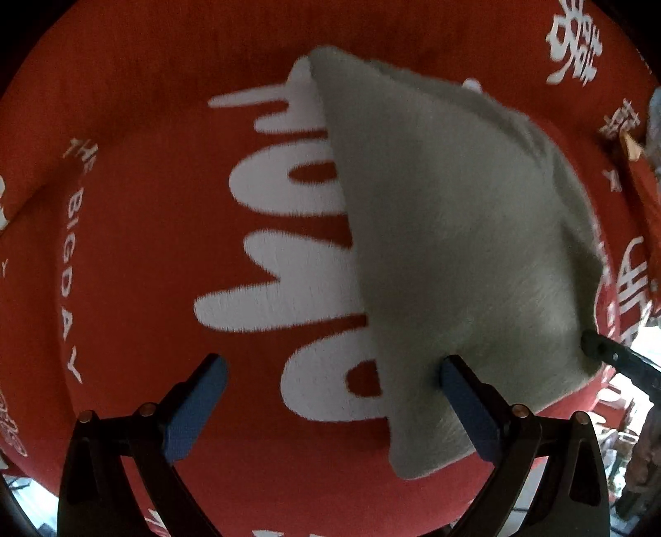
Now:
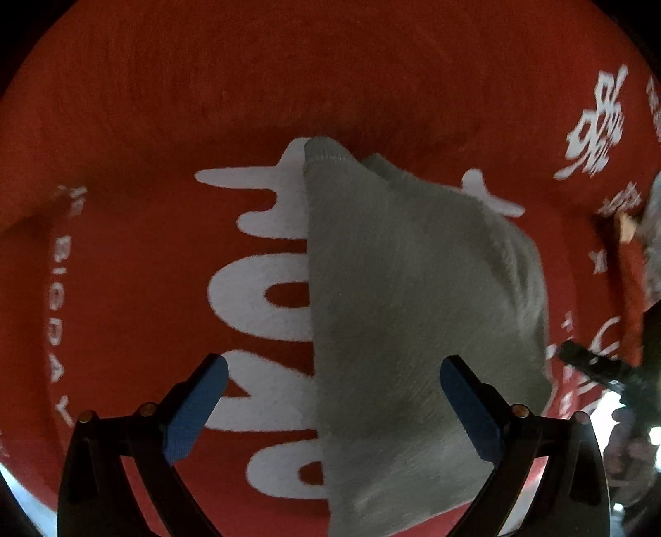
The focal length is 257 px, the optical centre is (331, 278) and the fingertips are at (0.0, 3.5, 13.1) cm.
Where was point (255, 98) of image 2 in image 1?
[260, 20]
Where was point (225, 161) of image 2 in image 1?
[236, 86]
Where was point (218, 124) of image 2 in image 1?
[227, 50]
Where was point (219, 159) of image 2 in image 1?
[229, 85]
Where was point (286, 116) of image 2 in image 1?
[290, 35]
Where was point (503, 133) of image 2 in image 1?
[486, 37]
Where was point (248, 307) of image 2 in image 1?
[270, 190]
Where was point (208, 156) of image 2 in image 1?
[218, 85]
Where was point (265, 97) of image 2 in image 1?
[269, 17]
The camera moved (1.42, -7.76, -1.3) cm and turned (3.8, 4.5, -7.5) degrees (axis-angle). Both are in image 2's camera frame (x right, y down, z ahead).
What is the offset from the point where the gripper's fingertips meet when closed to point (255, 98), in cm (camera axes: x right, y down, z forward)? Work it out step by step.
Match in image 1: (260, 20)
Lens distortion: too large to triangulate
Estimated depth ≈ 13.9 cm
Right of the camera ≈ -5.2 cm
Down from the camera ≈ -12.4 cm
Offset = (right, down, depth) − fingertips = (-5.2, -12.4, 13.9) − (0.0, 3.5, 13.1) = (-5.2, -15.9, 0.8) cm
If I closed now, would that point be between the fingertips? no
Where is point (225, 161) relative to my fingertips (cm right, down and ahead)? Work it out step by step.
Match in image 1: (236, 86)
Lens distortion: too large to triangulate
Estimated depth ≈ 20.1 cm
Right of the camera ≈ -9.5 cm
Down from the camera ≈ -10.6 cm
Offset = (right, down, depth) − fingertips = (-9.5, -10.6, 20.1) − (0.0, 3.5, 13.1) = (-9.5, -14.1, 7.0) cm
If I closed now, would that point be between the fingertips? no
